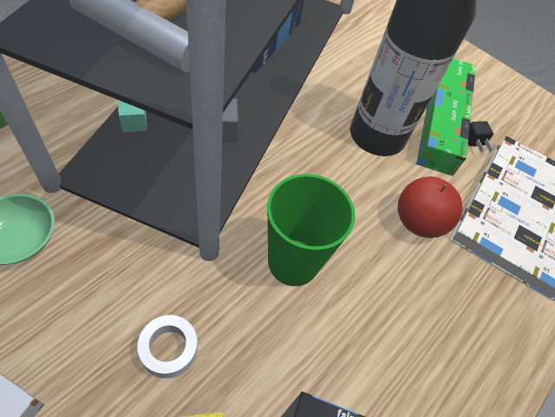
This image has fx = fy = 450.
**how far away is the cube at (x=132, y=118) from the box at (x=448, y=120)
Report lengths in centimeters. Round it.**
38 cm

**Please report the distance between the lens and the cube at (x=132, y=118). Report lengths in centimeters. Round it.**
52 cm

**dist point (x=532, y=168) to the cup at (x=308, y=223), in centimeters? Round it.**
31 cm

